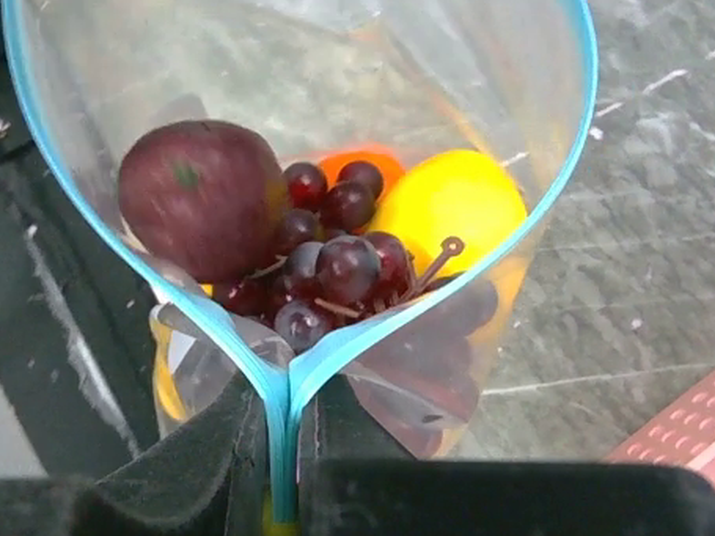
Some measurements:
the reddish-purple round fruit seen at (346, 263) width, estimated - 0.019 m.
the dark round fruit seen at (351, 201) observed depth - 0.260 m.
